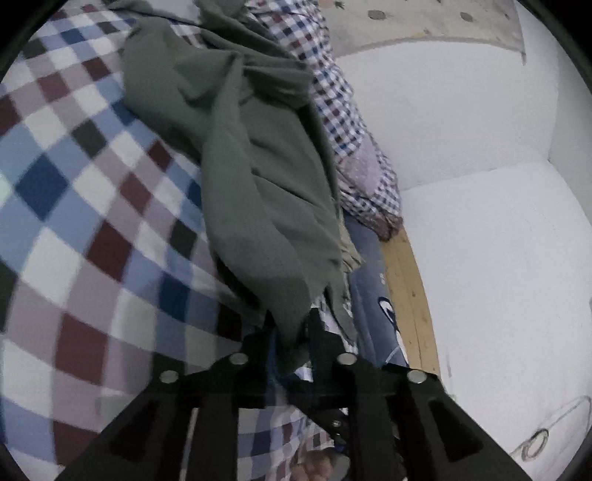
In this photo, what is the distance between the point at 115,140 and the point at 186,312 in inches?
4.67

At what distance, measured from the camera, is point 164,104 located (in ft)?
0.409

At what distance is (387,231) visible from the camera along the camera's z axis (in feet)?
3.839

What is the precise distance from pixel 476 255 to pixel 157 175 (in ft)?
4.971

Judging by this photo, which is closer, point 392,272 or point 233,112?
point 233,112

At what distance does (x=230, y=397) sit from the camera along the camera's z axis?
6.0 centimetres

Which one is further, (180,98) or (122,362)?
(180,98)

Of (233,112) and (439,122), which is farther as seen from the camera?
(439,122)

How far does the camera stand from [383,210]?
1021 millimetres

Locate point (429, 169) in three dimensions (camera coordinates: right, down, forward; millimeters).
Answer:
(982, -617, 1315)

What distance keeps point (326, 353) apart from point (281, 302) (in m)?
0.041

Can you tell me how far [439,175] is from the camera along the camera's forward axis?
4.450 feet

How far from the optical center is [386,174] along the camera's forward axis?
0.972 metres

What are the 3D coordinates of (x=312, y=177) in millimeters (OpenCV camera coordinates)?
(28, -102, 284)

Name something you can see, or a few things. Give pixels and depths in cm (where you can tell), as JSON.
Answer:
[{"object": "white wall", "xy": [481, 241], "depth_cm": 105.9}, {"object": "grey-green garment", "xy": [241, 155]}, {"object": "wooden strip", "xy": [407, 289], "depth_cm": 111.1}, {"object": "checked bedspread", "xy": [74, 229]}, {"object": "small-checked shirt", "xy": [355, 148], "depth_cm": 75.0}]

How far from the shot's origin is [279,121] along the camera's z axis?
0.774ft

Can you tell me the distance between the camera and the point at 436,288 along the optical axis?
3.535 feet
